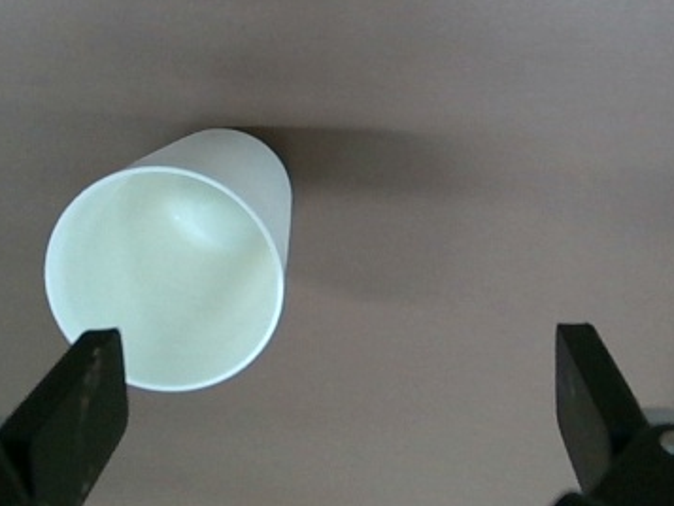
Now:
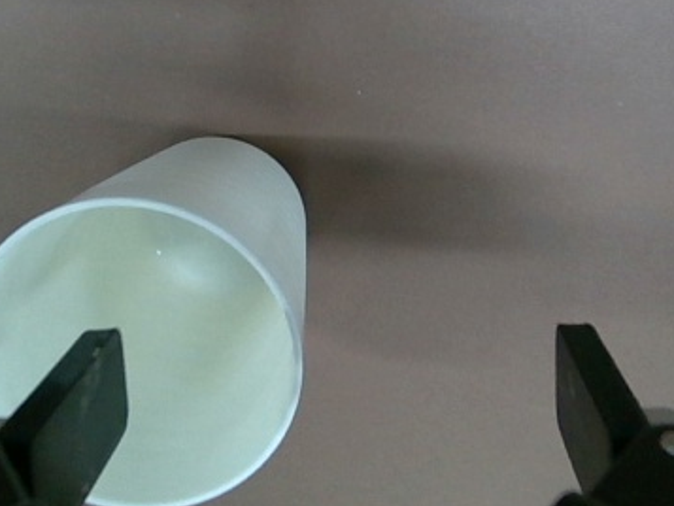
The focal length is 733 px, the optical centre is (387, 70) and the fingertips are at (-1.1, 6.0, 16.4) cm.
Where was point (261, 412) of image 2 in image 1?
[251, 330]
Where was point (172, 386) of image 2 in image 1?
[187, 314]
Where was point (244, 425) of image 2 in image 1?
[237, 339]
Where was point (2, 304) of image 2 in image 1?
[72, 249]
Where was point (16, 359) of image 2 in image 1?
[80, 290]
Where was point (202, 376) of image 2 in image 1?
[210, 307]
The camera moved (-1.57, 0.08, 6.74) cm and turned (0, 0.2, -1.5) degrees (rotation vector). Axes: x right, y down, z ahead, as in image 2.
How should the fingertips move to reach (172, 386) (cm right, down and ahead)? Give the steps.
In image 1: (187, 314)
Lens distortion: small
Corrected for the turn = (187, 314) rotated by (0, -0.2, 1.5) degrees = (178, 309)
Disparity in y = 309 - 386 = -77 px
Pixels from centre = 309 - 70 = 239 px
Depth = (focal length · move down - pixels from centre · move ahead) / disparity = (733 · 0.08 - 239 · 6.74) / (-77) = (58.64 - 1610.86) / (-77) = -1552.22 / (-77) = 20.2 cm
Right of the camera = (x - centre x) · depth / focal length = (172 - 387) · 20.2 / 733 = -5.9 cm
Down from the camera = (y - centre y) · depth / focal length = (386 - 70) · 20.2 / 733 = 8.7 cm
From the fingertips = (right, down, depth) - fingertips = (-5.9, 8.7, 20.2) - (-1.1, 6.0, 16.4) = (-4.8, 2.7, 3.8) cm
Between the fingers? no
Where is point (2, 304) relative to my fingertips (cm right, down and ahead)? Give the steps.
In image 1: (72, 249)
Lens distortion: small
Corrected for the turn = (72, 249) rotated by (0, -0.2, 1.5) degrees = (64, 241)
Disparity in y = 241 - 304 = -63 px
Pixels from centre = 241 - 70 = 171 px
Depth = (focal length · move down - pixels from centre · move ahead) / disparity = (733 · 0.08 - 171 · 6.74) / (-63) = (58.64 - 1152.54) / (-63) = -1093.9 / (-63) = 17.4 cm
Right of the camera = (x - centre x) · depth / focal length = (2 - 387) · 17.4 / 733 = -9.1 cm
Down from the camera = (y - centre y) · depth / focal length = (304 - 70) · 17.4 / 733 = 5.6 cm
From the fingertips = (right, down, depth) - fingertips = (-9.1, 5.6, 17.4) - (-1.1, 6.0, 16.4) = (-8.0, -0.4, 1.0) cm
Between the fingers? no
